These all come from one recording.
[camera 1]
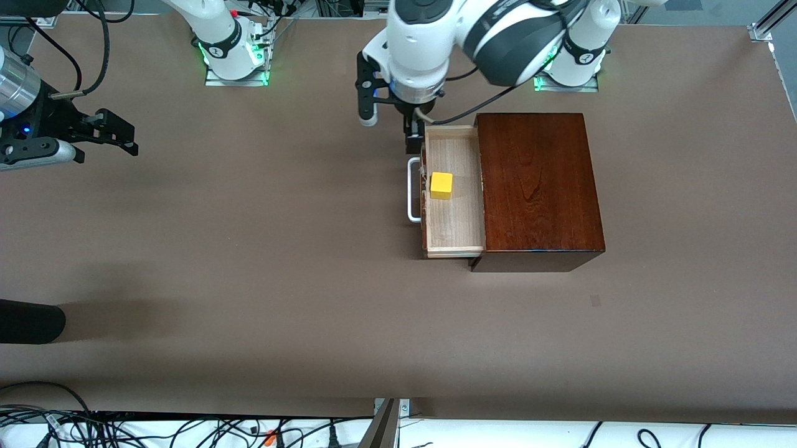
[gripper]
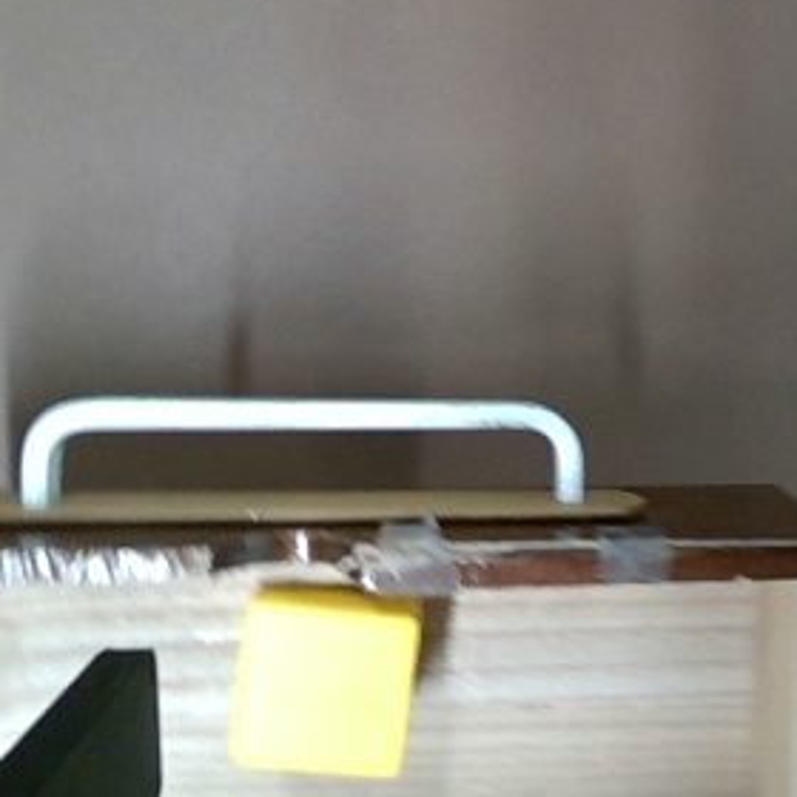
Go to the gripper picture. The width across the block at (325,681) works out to 0.053 meters.
